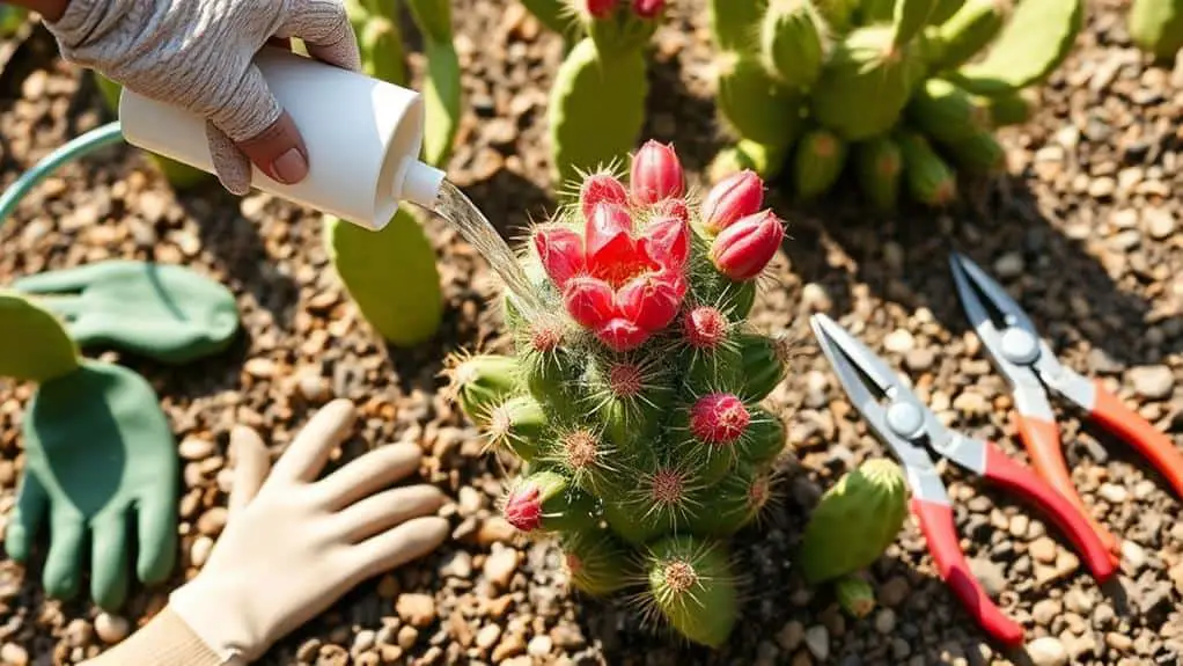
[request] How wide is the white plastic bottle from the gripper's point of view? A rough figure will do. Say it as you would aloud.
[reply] six centimetres
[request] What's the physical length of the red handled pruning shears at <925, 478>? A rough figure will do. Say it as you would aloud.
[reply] twenty-one centimetres
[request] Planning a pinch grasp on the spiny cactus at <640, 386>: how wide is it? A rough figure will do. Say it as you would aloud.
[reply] fifteen centimetres
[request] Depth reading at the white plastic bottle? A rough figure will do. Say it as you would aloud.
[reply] eighty-two centimetres
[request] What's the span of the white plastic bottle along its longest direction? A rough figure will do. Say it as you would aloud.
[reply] fourteen centimetres
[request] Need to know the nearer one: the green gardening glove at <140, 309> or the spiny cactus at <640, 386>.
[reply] the spiny cactus
